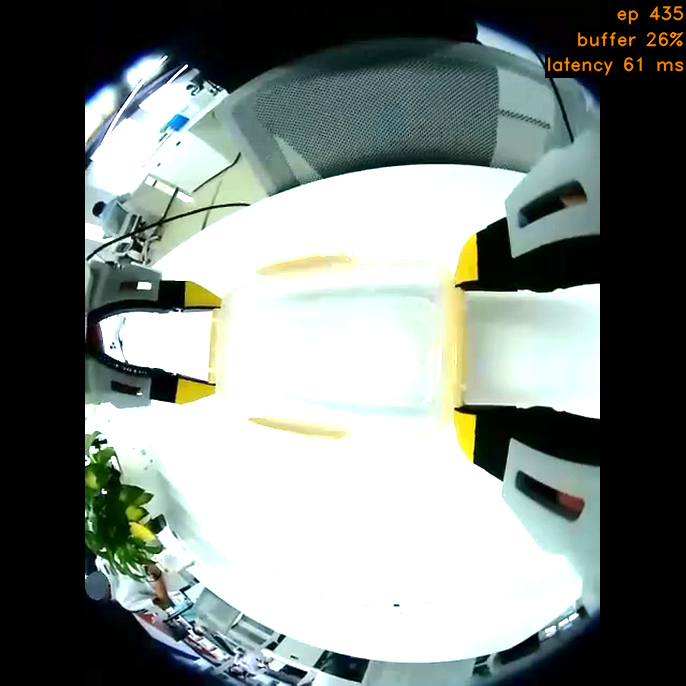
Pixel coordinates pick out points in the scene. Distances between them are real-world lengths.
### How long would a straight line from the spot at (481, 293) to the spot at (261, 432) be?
26.4 cm

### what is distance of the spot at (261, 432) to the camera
23.2 cm

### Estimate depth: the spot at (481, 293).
16.8 cm

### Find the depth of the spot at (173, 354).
30.4 cm

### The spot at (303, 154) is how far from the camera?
22.0 cm

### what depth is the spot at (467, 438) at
8.6 cm

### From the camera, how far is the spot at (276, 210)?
24.6 cm

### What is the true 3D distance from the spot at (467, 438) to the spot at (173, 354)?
41.9 cm

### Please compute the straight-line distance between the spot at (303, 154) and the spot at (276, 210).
9.1 cm

